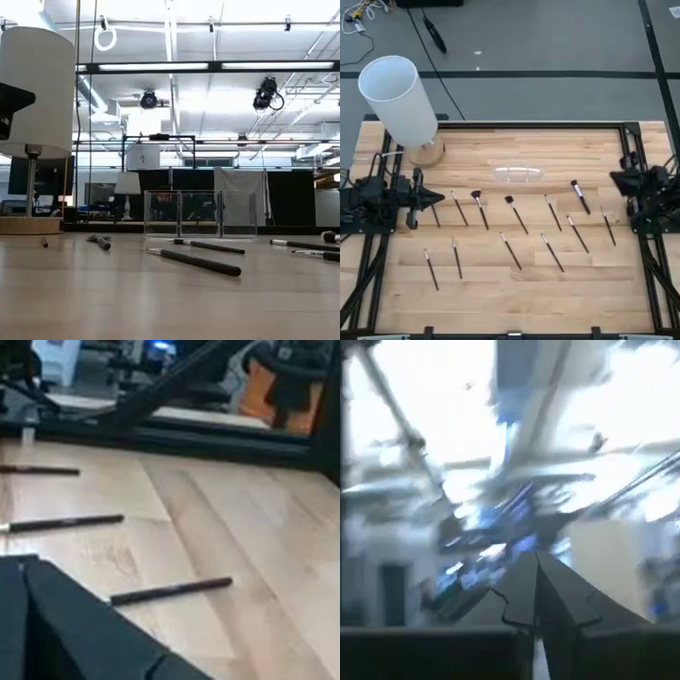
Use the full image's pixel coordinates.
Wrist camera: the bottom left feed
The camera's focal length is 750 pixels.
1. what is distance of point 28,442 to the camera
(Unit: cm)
About 73.1 centimetres.
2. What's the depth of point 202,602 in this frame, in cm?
Depth: 52.1 centimetres.
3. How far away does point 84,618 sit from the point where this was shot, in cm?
That's 8.6 centimetres.
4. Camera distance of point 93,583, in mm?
Looks like 508 millimetres.
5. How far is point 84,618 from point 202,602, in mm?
The distance is about 439 millimetres.
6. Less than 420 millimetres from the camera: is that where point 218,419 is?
No.
